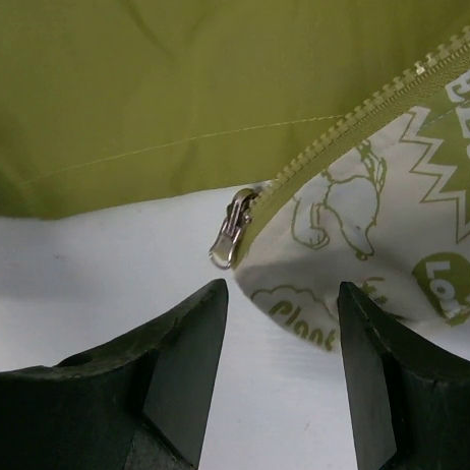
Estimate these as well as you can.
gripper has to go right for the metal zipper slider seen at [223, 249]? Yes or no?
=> No.
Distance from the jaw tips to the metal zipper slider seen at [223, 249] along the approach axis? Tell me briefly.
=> About 0.014 m.
